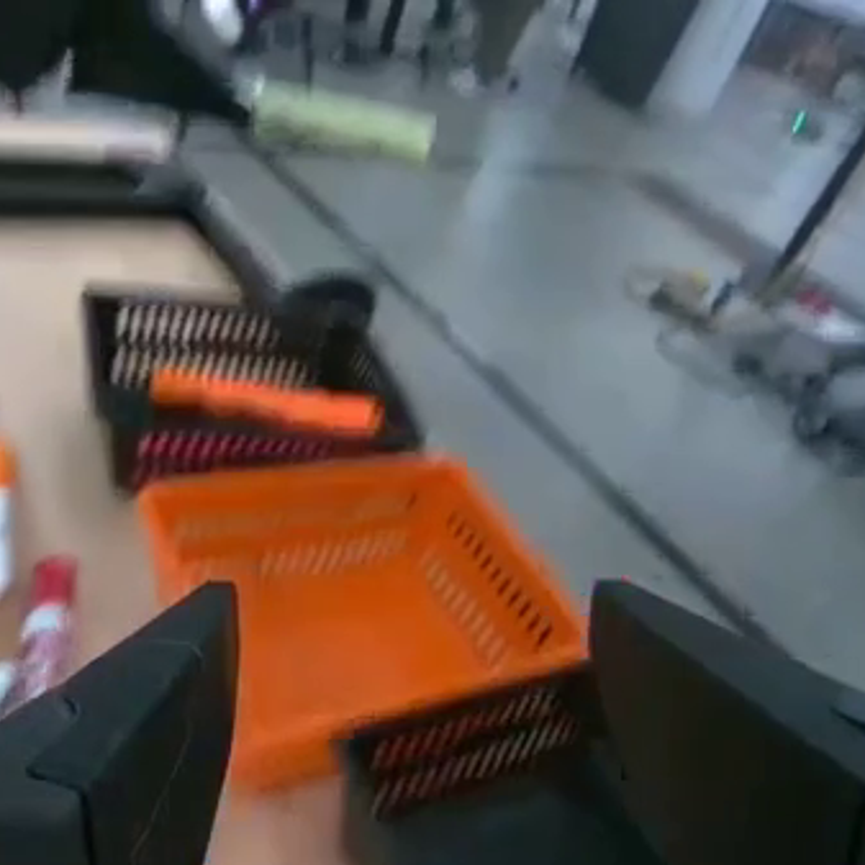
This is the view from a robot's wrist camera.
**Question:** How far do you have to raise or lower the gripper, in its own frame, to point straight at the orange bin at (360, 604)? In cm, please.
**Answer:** down: 13.4

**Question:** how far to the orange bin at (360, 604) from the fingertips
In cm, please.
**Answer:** 26.8

